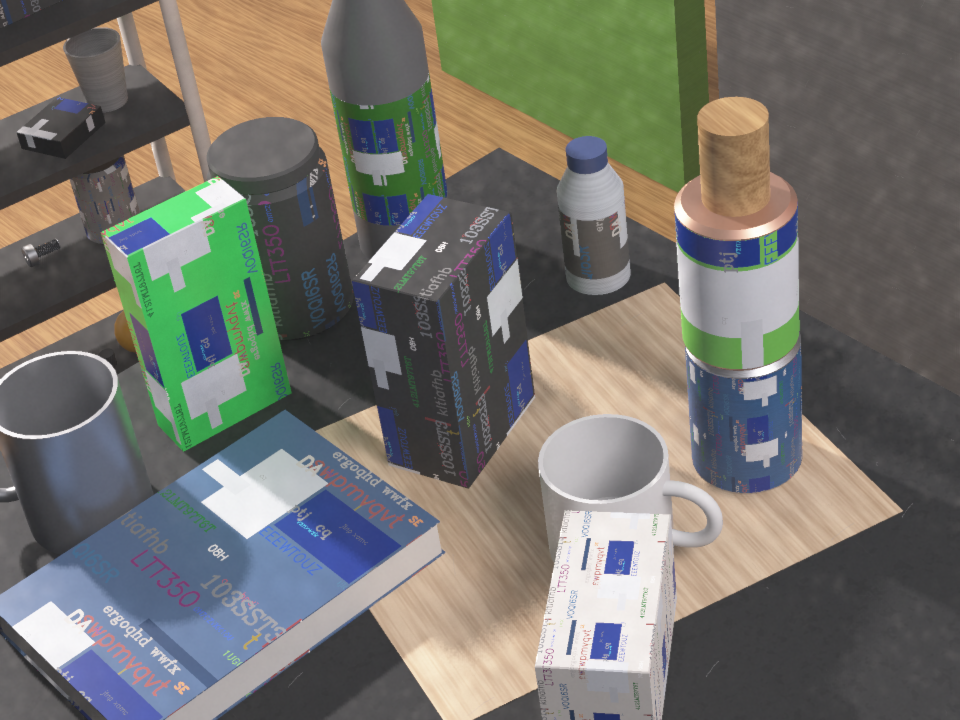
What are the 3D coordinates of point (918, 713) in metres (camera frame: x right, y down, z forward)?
(0.257, 0.207, 1.135)

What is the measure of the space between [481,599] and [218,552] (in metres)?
0.174

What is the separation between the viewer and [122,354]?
110.54 inches

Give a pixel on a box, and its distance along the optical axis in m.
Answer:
(198, 311), 1.332 m

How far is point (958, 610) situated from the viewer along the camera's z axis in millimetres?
1191

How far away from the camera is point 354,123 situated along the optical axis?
1.446 metres

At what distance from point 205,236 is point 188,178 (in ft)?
6.239

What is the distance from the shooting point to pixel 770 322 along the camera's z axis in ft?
3.905

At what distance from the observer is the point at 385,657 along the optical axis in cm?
121.6

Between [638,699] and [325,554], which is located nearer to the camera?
[638,699]

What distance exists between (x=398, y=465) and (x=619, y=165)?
5.832 ft

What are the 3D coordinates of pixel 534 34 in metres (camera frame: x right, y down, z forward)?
(0.086, -0.513, 3.059)

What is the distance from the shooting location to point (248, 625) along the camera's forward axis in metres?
1.209

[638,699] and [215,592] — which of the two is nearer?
[638,699]

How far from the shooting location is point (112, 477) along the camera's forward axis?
4.232 feet

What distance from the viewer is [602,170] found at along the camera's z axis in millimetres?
1414

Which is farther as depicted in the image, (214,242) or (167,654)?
(214,242)

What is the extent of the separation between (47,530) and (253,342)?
0.639ft
